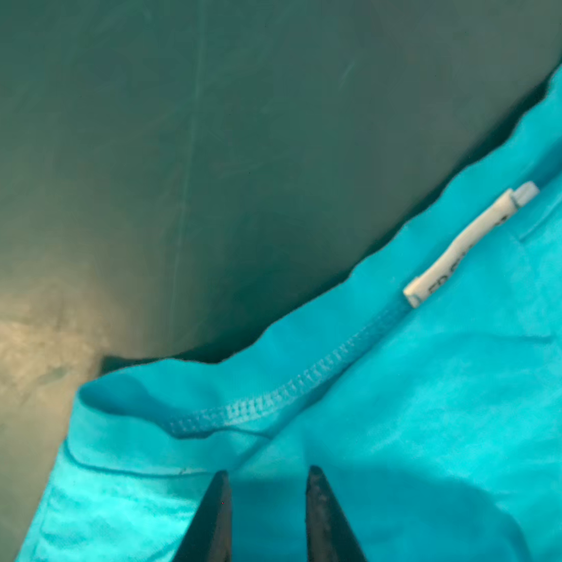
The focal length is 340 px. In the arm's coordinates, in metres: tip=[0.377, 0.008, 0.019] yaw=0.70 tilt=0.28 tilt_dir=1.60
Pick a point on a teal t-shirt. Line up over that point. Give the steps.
Teal t-shirt: at (533, 418)
Where the gripper would land: (264, 442)
Gap right in the image ≈ 0.091 m
Gap up in the image ≈ -0.004 m
Image right, in the arm's axes = (cos(yaw), sin(yaw)) = (cos(0.70), sin(0.70)) = (0.765, 0.644)
Image up, in the arm's axes = (-sin(yaw), cos(yaw)) = (-0.644, 0.765)
Move = gap right × image right + gap up × image up = 0.091 × (0.765, 0.644) + (-0.004) × (-0.644, 0.765) = (0.072, 0.056) m
New position = tip + move = (0.377, 0.008) + (0.072, 0.056) = (0.449, 0.064) m
Length of the move = √(0.072² + 0.056²) = 0.091 m
Lined up before moving (within 0.02 m)? 0.091 ≥ 0.02, so no
